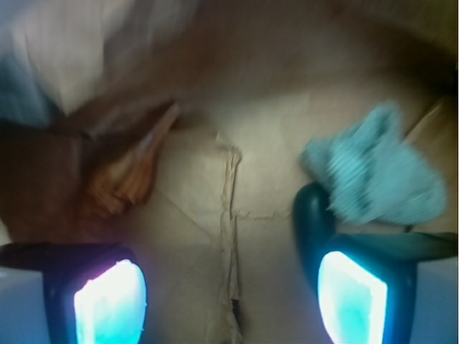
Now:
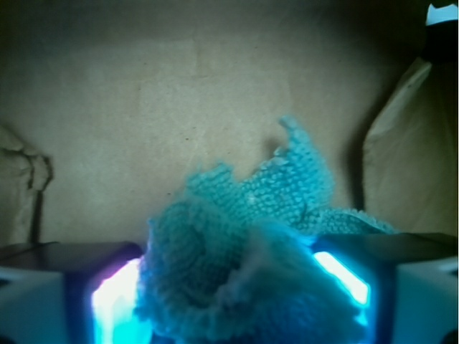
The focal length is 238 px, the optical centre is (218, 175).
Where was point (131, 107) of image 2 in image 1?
[276, 128]
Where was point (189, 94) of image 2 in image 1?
[305, 121]
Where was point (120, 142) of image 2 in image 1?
[271, 144]
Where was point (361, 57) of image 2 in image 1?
[408, 95]
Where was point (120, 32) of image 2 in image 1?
[272, 92]
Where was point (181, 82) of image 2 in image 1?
[301, 115]
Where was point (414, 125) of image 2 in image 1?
[442, 136]
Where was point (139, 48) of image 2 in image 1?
[281, 99]
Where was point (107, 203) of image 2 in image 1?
[264, 172]
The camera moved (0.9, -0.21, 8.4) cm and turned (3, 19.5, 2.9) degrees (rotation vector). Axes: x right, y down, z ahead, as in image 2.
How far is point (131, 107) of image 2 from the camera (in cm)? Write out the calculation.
In image 1: (276, 128)
Lens distortion: small
Corrected for the turn = (276, 128) rotated by (-3, -19.5, -2.9) degrees = (192, 141)
Disparity in x = 192 - 131 = 61 px
Pixels from centre = 192 - 218 = -26 px
Depth = (focal length * move right - pixels from centre * move ahead) / disparity = (238 * 0.9 - (-26) * 8.4) / 61 = (214.2 - (-218.4)) / 61 = 432.6 / 61 = 7.1 cm
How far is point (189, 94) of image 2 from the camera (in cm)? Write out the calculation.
In image 1: (305, 121)
Lens distortion: small
Corrected for the turn = (305, 121) rotated by (-3, -19.5, -2.9) degrees = (218, 135)
Disparity in y = 135 - 94 = 41 px
Pixels from centre = 135 - 175 = -40 px
Depth = (focal length * move down - pixels from centre * move ahead) / disparity = (238 * (-0.21) - (-40) * 8.4) / 41 = (-49.98 - (-336)) / 41 = 286.02 / 41 = 7.0 cm
